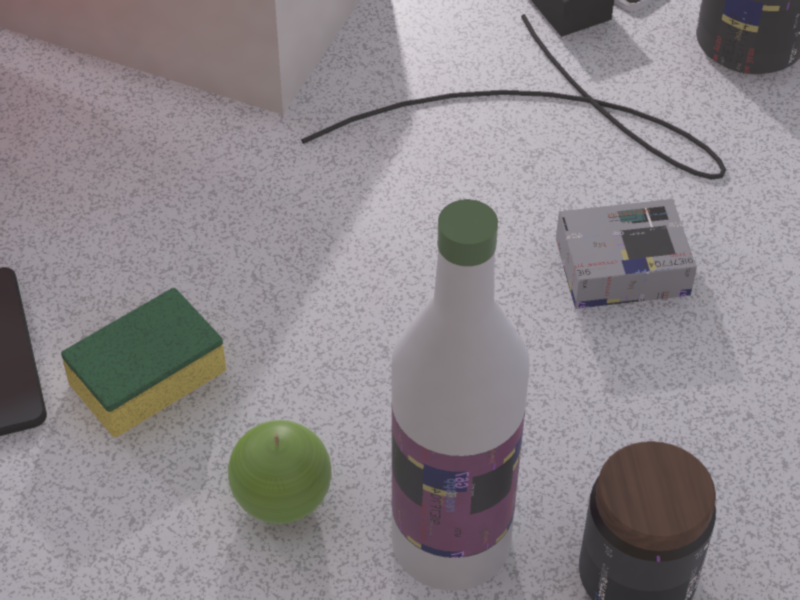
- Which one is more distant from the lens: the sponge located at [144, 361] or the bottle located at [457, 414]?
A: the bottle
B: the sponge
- B
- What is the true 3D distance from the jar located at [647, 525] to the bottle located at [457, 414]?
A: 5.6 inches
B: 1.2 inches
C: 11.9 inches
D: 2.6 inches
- A
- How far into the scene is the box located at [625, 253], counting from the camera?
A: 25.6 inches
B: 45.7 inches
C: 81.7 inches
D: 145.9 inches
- B
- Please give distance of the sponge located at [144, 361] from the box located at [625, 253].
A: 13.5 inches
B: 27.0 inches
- A
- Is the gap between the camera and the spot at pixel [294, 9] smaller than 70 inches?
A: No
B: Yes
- B
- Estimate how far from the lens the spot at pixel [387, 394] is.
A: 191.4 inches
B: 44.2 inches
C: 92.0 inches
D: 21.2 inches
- B
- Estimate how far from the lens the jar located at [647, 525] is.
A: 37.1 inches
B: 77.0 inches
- A
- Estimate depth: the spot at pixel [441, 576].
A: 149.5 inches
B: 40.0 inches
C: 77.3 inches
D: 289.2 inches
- B
